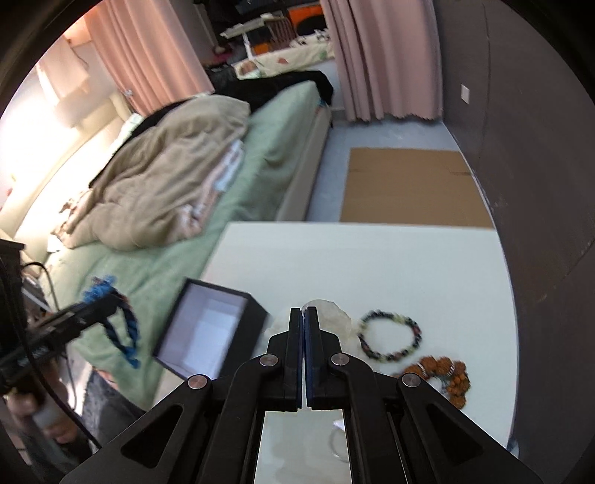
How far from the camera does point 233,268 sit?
338 mm

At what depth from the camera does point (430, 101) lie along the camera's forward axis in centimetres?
106.4

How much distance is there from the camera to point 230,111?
1.986 feet

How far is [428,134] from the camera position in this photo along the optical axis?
3.839 ft

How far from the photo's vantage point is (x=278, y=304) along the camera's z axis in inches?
11.17

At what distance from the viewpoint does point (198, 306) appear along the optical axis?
0.29 m

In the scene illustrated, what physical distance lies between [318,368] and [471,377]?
0.21m

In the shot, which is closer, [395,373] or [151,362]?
[395,373]

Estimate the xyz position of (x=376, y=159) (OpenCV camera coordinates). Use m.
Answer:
(0.414, -0.531, 1.129)

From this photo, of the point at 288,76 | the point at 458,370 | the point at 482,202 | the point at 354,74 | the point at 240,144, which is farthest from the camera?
the point at 354,74

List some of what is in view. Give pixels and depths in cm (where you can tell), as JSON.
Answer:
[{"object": "white cloth pouch", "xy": [334, 317]}, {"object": "white table", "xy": [372, 260], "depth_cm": 28.2}, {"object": "thin metal bangle", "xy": [334, 443]}, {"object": "brown seed bracelet", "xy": [442, 372]}, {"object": "box", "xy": [221, 291], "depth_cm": 25.8}, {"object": "dark bead bracelet", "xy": [386, 359]}]

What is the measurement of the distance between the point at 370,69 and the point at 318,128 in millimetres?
609

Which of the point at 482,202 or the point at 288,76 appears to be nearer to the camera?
the point at 482,202

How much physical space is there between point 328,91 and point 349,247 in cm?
121.0

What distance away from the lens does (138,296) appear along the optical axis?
0.37 meters

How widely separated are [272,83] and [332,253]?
1.09 m

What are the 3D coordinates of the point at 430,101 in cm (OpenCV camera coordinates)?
(85.2, -100.9, 106.5)

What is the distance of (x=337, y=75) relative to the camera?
3.800 ft
